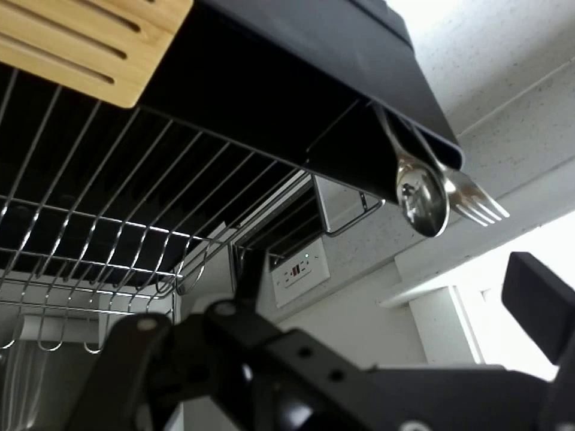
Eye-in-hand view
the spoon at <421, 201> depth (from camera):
28 cm
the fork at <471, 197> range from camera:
28 cm
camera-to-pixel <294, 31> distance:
20 cm
